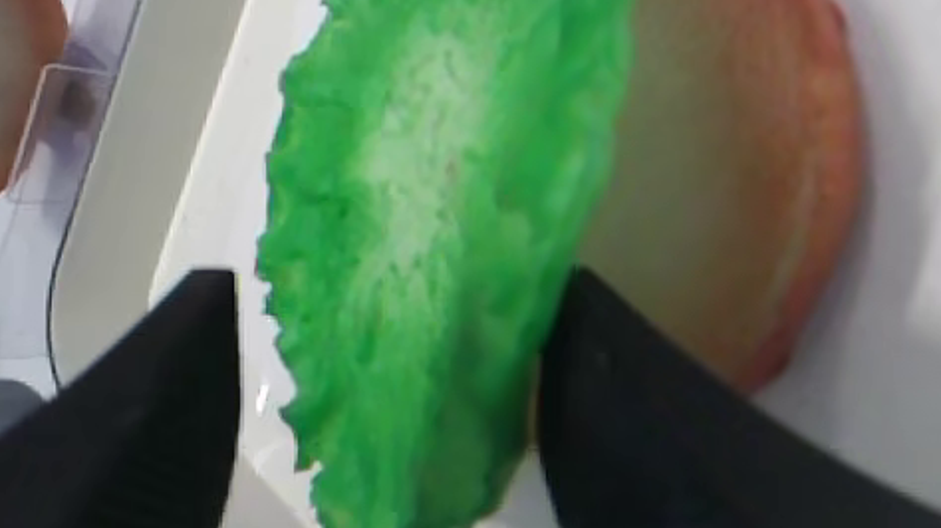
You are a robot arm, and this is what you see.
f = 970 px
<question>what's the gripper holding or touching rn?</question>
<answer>a green lettuce leaf, looks fake</answer>
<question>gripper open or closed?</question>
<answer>partly open, jaws apart</answer>
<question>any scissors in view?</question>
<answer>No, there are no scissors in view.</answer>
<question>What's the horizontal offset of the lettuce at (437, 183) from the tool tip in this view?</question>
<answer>0.006 meters right</answer>
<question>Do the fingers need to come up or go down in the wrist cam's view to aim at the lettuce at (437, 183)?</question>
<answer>up</answer>
